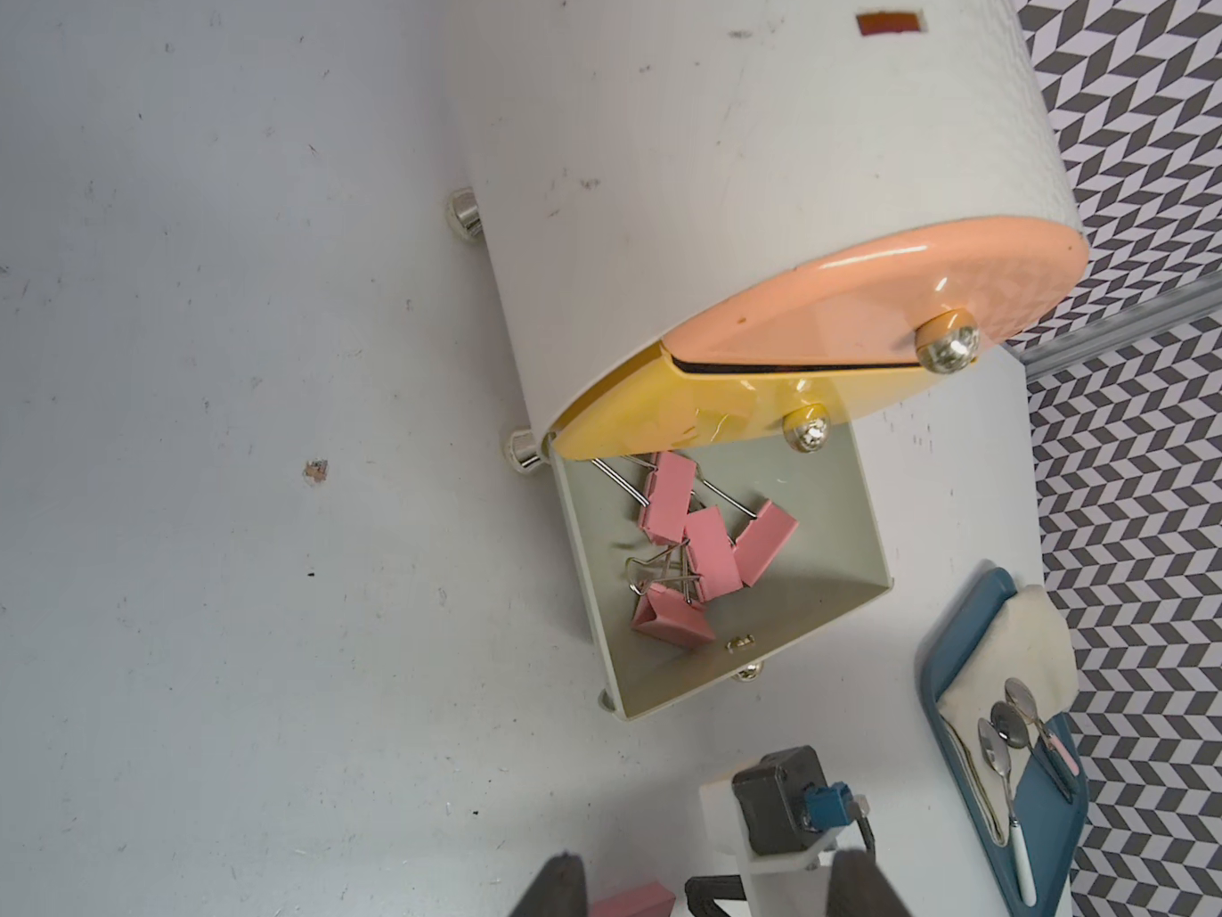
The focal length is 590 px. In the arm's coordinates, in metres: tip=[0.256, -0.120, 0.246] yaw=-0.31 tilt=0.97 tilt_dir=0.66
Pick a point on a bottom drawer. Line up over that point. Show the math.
Bottom drawer: pixel (827, 572)
Where the gripper would land: (344, 764)
Gap right in the picture ≈ 0.258 m
Gap up in the picture ≈ 0.104 m
Picture right, in the arm's axes = (cos(yaw), sin(yaw)) = (cos(-0.31), sin(-0.31)) = (0.952, -0.305)
Picture up, in the arm's axes = (-sin(yaw), cos(yaw)) = (0.305, 0.952)
Move = gap right × picture right + gap up × picture up = 0.258 × (0.952, -0.305) + 0.104 × (0.305, 0.952) = (0.277, 0.020) m
Target = tip + move = (0.256, -0.120) + (0.277, 0.020) = (0.533, -0.100) m
Distance to move = √(0.277² + 0.020²) = 0.278 m
Lined up already (within 0.02 m)? 0.278 ≥ 0.02, so no
